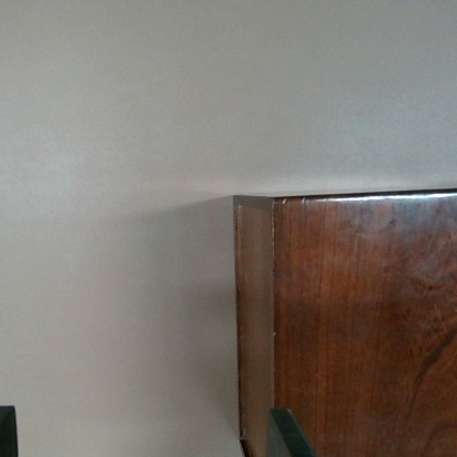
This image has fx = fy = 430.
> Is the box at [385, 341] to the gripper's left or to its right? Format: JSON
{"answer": "right"}
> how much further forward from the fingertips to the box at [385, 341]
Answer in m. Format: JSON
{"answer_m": 0.196}
